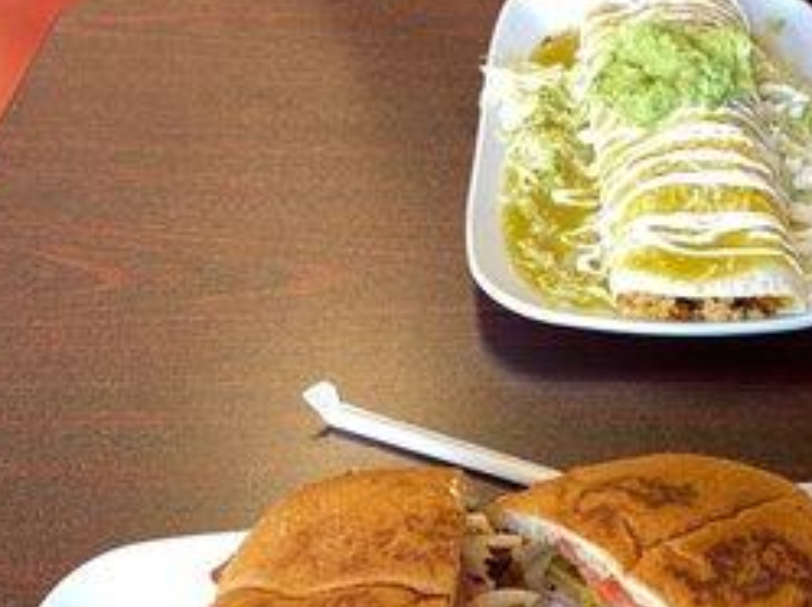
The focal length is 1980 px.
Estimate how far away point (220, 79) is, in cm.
74.6
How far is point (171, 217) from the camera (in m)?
0.680
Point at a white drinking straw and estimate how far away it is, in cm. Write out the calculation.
Location: (419, 438)
Edges: (304, 399), (552, 478)
Size in the image = √((552 − 304)² + (478 − 399)²) = 260 px
Actual size ≈ 7.9 cm
Depth = focal length × actual size ÷ size in the image = 1980 × 7.9 ÷ 260 = 60.2 cm
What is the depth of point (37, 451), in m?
0.591
